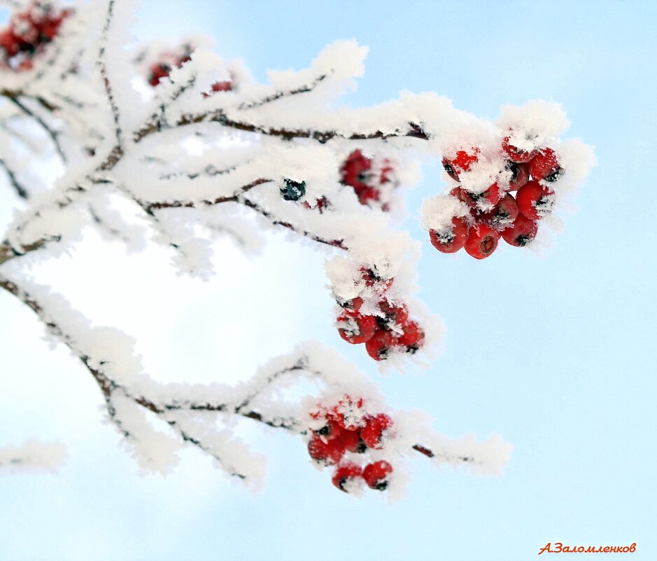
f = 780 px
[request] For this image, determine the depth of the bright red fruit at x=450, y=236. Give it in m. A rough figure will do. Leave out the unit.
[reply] 0.18
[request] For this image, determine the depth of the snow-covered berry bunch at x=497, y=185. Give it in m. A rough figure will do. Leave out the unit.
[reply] 0.17
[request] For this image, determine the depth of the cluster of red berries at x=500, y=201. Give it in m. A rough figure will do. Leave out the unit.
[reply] 0.18
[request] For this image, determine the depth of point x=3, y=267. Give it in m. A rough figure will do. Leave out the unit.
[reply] 0.21
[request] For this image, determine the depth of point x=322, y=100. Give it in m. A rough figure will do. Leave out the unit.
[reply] 0.21
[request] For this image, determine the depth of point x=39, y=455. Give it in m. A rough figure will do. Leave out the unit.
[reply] 0.23
